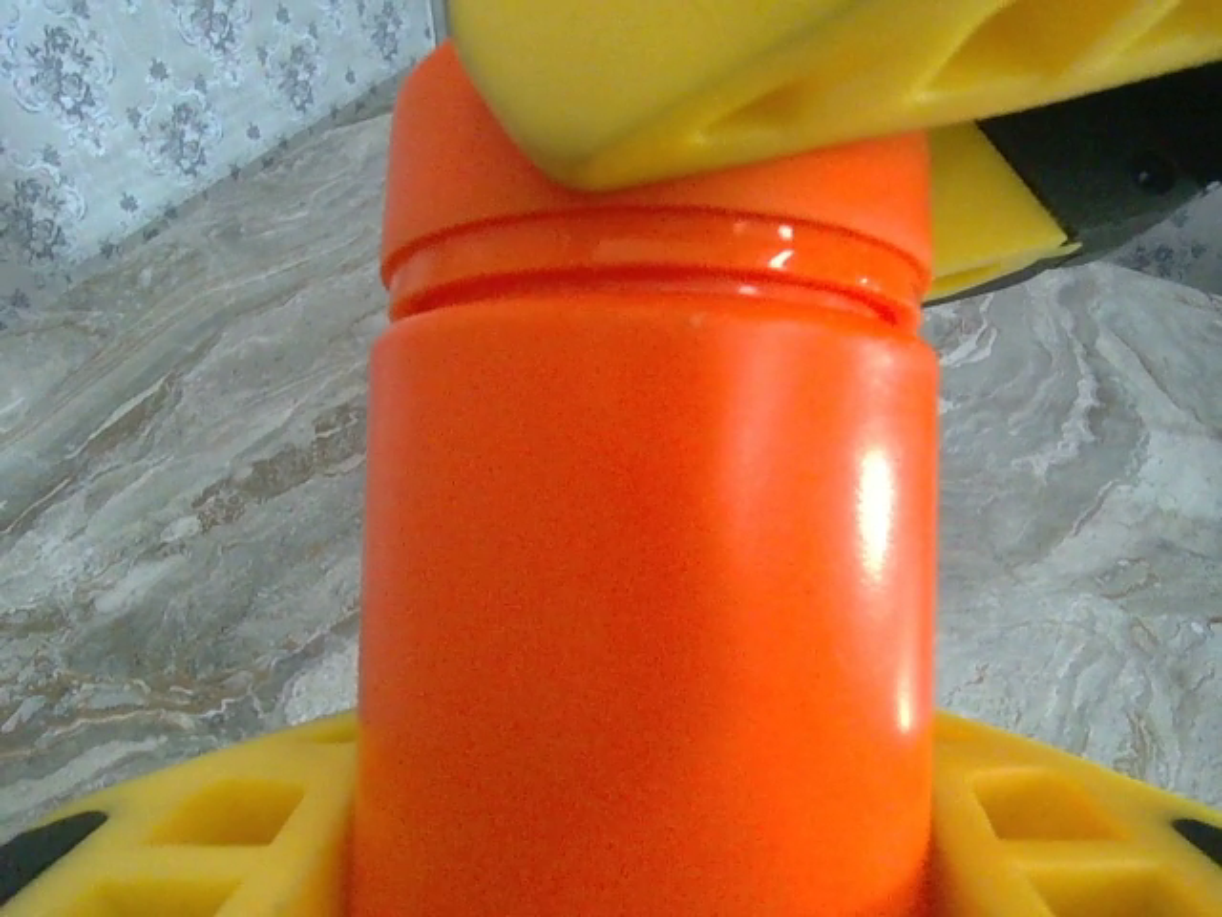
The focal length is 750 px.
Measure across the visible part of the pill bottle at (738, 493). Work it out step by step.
True size ~ 4.8 cm
Edges: (370, 479), (937, 502)
Apparent size = sqrt((937 - 370)**2 + (502 - 479)**2) = 567 px
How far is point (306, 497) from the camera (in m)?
0.369
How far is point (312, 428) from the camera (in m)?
0.397
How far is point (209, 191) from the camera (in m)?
0.540
